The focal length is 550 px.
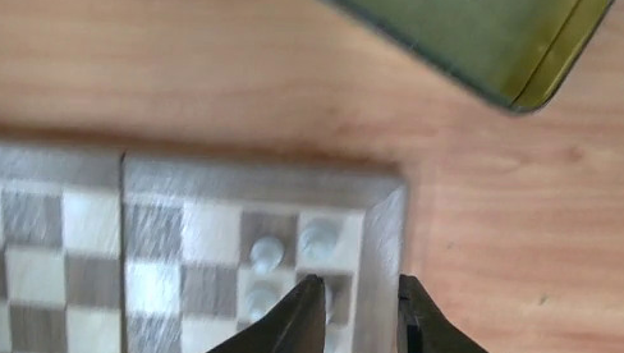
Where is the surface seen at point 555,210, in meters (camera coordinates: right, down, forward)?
(0.139, 0.019, 0.299)

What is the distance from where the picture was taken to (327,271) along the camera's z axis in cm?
29.0

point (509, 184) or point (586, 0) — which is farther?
point (509, 184)

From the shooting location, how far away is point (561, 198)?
29.7 cm

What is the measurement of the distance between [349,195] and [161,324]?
123 mm

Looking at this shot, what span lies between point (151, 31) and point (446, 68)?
154 millimetres

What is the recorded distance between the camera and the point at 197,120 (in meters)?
0.31

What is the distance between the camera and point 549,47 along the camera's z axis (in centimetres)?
28.0

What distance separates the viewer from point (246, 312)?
296 mm

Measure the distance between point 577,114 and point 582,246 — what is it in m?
0.08

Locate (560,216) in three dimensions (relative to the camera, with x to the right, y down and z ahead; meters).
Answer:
(0.143, 0.023, 0.299)

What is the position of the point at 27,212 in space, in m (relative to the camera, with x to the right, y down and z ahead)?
(-0.141, 0.019, 0.294)

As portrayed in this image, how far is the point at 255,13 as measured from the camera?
29.4 cm

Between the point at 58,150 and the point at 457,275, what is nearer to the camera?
the point at 58,150

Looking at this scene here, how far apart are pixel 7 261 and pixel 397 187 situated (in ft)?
0.67

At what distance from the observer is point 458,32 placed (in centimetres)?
28.4

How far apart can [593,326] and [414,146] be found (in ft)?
0.51

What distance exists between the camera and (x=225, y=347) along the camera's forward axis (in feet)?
0.31

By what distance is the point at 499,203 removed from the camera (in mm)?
301

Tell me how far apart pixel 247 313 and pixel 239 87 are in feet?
0.39
